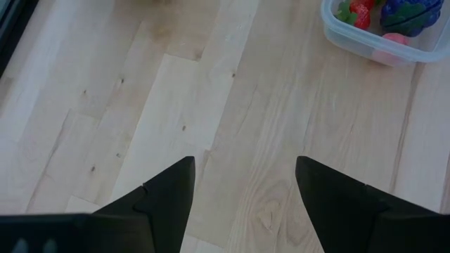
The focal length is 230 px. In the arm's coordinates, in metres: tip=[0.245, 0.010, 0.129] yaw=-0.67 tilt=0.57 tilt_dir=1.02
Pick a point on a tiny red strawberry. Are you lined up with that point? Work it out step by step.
Tiny red strawberry: pixel (363, 11)
Spot straight below the gripper: (246, 173)
Gap right in the image ~ 0.125 m
Gap up in the image ~ 0.167 m
Image right, in the arm's axes = (cos(yaw), sin(yaw)) = (cos(-0.67), sin(-0.67)) = (0.784, -0.621)
Image up, in the arm's axes = (-sin(yaw), cos(yaw)) = (0.621, 0.784)
Move = gap right * image right + gap up * image up = 0.125 * (0.784, -0.621) + 0.167 * (0.621, 0.784) = (0.202, 0.053) m
New position = tip + move = (0.245, 0.010) + (0.202, 0.053) = (0.447, 0.063) m
Distance to move = sqrt(0.202**2 + 0.053**2) = 0.209 m
Lined up (within 0.02 m)? 0.209 >= 0.02, so no
